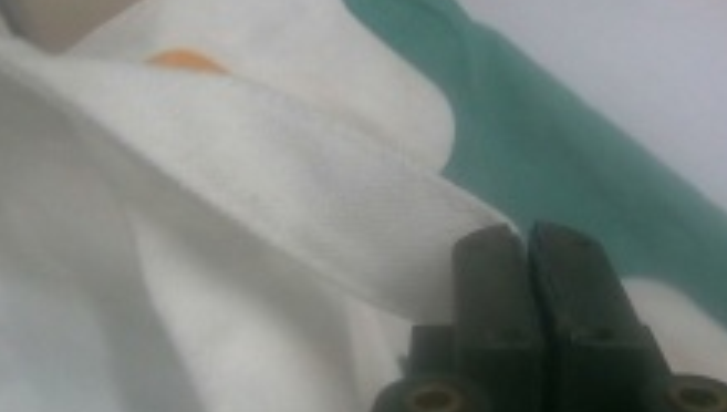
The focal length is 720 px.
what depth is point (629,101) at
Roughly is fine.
12 in
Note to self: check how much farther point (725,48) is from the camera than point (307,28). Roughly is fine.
2 in
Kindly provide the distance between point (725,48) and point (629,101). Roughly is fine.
3 in
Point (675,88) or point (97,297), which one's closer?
point (97,297)
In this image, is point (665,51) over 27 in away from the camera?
no
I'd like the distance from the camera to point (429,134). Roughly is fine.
10 in
